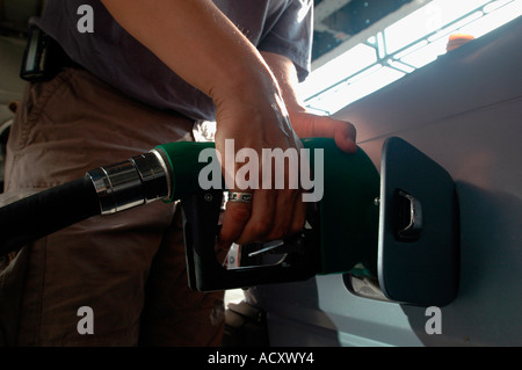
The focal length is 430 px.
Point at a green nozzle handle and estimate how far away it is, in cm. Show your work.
Location: (334, 198)
Edges: (158, 147), (376, 217)
Span in the image = √((376 - 158)² + (217 - 147)²) = 229 px
True span ≈ 22.0 cm
Distance = focal length × true span / span in the image = 430 × 22.0 / 229 = 41.3 cm
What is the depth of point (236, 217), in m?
0.344
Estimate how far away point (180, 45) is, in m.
0.353
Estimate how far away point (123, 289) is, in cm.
48.2
